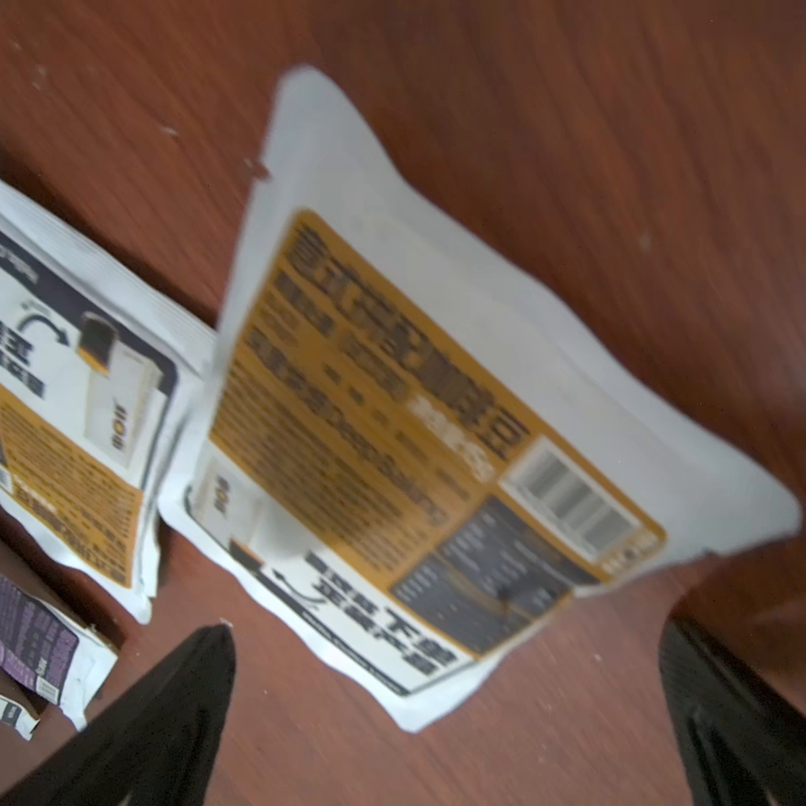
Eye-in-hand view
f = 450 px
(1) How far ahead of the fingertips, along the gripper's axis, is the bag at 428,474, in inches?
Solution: 0.4in
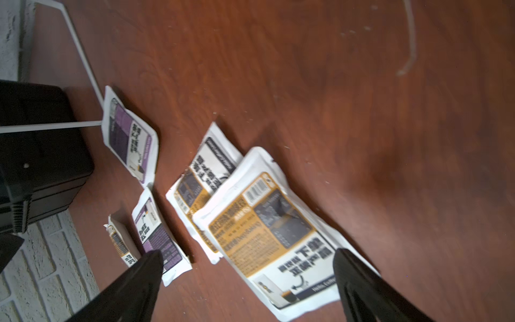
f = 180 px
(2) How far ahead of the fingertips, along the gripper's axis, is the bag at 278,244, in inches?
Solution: 1.4in
